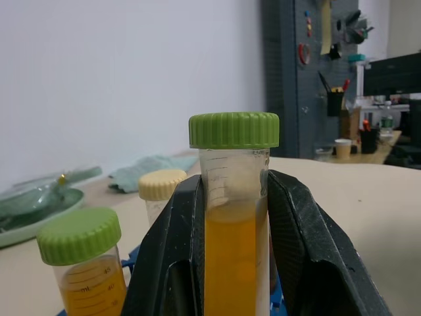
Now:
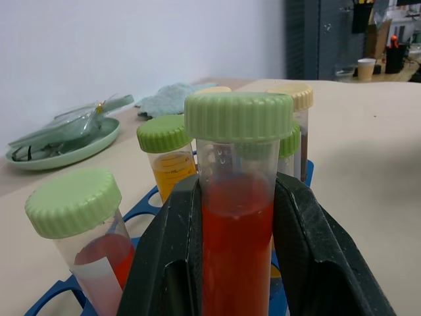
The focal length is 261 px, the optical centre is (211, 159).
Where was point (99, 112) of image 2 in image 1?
[60, 184]
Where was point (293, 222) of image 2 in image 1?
on the gripper
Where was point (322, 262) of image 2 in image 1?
on the gripper
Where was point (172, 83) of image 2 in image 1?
[152, 155]
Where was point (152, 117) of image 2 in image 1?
[123, 190]
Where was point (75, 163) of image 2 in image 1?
[18, 243]
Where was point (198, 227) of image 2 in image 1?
on the gripper
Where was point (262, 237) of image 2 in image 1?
on the gripper
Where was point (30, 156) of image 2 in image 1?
out of view
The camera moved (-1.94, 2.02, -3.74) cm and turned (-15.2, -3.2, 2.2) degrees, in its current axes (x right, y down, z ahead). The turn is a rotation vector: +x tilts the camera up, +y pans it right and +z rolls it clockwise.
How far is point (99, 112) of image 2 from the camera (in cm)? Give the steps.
Match in image 1: (60, 184)
Lens distortion: small
With the camera's turn undone = (60, 184) rotated by (15.2, 3.2, -2.2) degrees = (78, 120)
Shift in x = 78 − 99 = -21 px
Pixels from centre = 78 − 211 = -133 px
Depth = (focal length × move right − pixels from centre × move ahead) ÷ shift = (261 × (-1.94) − (-133) × (-3.74)) ÷ (-21) = (-506.34 − 497.42) ÷ (-21) = -1003.76 ÷ (-21) = 47.8 cm
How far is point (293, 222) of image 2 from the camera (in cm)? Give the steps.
Match in image 1: it moves with the camera, so can't triangulate
Estimated depth ≈ 6.7 cm
